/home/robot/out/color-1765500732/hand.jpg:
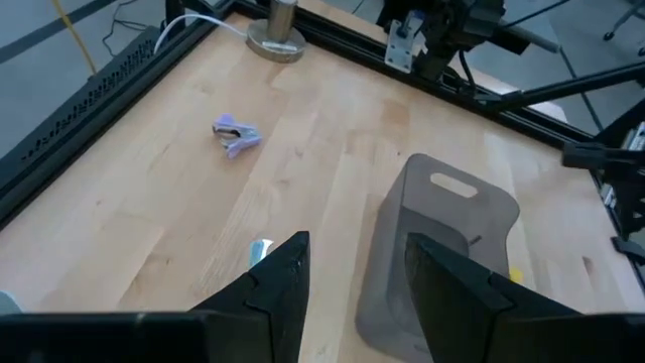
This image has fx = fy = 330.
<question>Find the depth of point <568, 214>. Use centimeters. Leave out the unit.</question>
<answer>51.3</answer>
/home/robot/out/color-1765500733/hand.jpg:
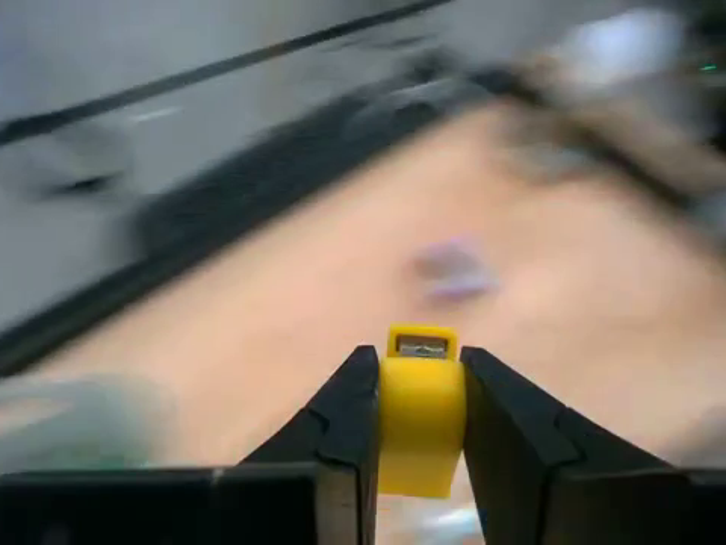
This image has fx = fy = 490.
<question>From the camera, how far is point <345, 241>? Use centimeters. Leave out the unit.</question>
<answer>39.3</answer>
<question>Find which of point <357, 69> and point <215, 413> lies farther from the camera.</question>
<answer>point <357, 69></answer>
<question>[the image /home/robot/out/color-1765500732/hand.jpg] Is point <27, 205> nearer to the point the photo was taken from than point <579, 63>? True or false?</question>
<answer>True</answer>
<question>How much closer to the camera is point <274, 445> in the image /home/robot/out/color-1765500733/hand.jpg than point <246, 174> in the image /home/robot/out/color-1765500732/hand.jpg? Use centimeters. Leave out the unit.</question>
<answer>30.8</answer>
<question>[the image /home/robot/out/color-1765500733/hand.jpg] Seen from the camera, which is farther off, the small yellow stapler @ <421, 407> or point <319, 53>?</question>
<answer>point <319, 53></answer>
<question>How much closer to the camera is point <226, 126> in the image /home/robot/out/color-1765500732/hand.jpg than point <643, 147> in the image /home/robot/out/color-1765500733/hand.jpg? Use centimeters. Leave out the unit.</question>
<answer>23.5</answer>
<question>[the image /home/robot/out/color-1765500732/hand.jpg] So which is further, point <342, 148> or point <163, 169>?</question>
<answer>point <342, 148></answer>
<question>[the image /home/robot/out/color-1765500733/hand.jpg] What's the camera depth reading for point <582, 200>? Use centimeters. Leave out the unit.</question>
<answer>52.5</answer>
